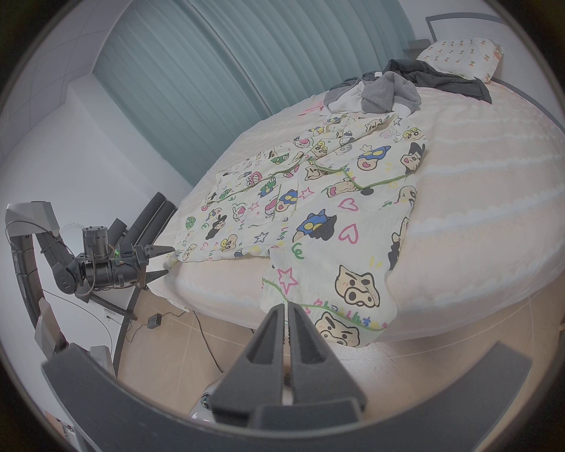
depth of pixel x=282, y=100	123.1 centimetres.
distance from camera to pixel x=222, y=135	157.9 centimetres.
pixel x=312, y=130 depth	38.9 centimetres.
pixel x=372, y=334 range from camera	11.3 centimetres.
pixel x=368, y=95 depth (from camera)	29.2 centimetres.
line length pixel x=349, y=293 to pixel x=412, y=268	6.4 centimetres.
